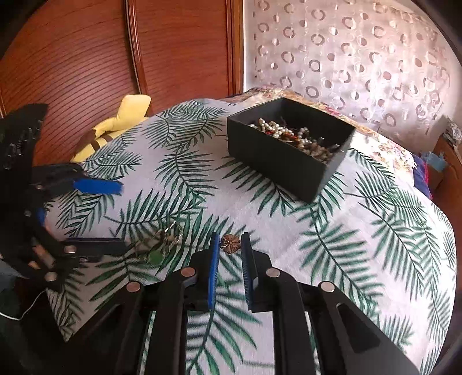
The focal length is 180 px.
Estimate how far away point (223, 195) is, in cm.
19.5
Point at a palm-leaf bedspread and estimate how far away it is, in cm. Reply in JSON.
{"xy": [371, 234], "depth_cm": 14.7}
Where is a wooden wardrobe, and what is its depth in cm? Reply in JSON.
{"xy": [199, 47], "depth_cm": 79.5}
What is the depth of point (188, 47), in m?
0.745
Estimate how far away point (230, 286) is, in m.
0.131
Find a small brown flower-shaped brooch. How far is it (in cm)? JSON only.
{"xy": [230, 242], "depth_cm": 13.1}
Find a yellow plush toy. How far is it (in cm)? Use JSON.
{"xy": [133, 107], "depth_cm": 50.3}
